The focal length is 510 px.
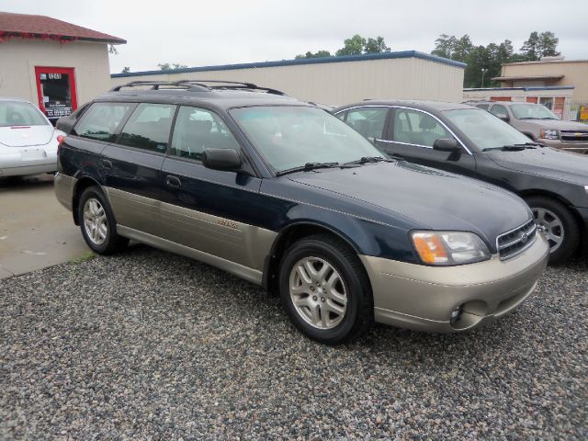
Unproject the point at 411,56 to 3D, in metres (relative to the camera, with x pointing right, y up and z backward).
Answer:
(3.49, 4.88, -15.17)

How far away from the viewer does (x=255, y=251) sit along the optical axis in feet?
12.0

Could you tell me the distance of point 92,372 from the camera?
3061mm

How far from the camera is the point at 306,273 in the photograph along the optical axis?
135 inches

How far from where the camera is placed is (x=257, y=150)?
3760mm

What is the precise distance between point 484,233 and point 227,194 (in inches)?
71.1

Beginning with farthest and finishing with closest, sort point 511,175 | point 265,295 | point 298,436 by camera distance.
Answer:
point 511,175, point 265,295, point 298,436

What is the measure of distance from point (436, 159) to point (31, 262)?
14.4 ft

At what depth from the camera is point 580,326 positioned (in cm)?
371

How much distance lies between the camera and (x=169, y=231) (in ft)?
14.1

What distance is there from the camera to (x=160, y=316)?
12.5ft

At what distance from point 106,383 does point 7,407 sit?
500 mm

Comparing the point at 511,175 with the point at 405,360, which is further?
the point at 511,175

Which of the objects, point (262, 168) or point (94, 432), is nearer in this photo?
point (94, 432)

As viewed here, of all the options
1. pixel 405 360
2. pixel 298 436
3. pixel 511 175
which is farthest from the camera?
pixel 511 175

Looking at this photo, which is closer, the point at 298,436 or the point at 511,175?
the point at 298,436

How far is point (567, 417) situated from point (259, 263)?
2.08 metres

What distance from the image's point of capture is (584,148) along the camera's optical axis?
39.8ft

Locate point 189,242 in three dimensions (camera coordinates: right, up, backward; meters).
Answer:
(-0.85, -0.18, -4.14)

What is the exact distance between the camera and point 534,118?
13.4 metres

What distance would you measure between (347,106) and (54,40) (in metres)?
9.95

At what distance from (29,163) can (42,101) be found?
245 inches

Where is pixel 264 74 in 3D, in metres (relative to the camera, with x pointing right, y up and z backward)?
(-1.18, 5.77, -20.20)
